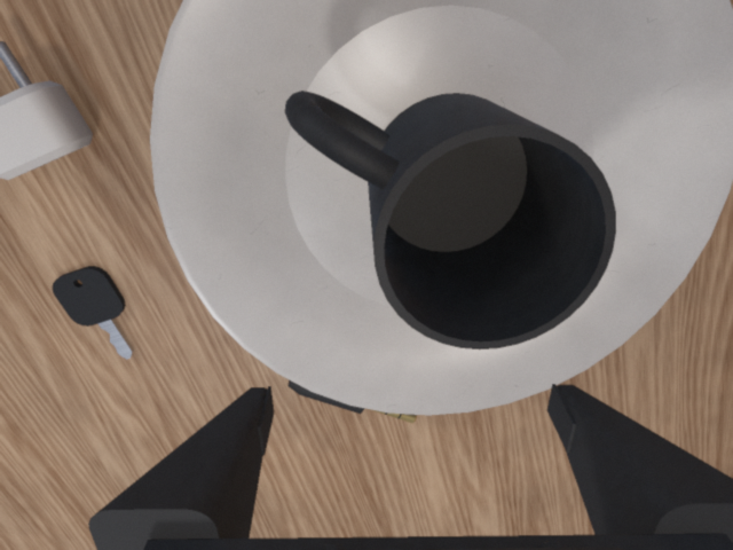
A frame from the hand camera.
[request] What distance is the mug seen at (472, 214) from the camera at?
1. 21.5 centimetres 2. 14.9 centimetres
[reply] 1.
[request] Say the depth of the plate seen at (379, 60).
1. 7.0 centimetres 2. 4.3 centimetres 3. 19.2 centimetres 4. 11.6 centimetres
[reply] 3.
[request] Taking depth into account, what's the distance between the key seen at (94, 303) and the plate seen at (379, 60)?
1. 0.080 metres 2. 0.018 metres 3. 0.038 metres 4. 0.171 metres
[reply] 4.
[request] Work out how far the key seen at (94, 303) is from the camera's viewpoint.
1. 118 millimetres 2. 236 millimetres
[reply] 2.
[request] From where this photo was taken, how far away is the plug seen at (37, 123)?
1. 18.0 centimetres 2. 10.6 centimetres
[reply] 1.
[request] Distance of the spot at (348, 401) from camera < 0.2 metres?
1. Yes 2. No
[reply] 2.
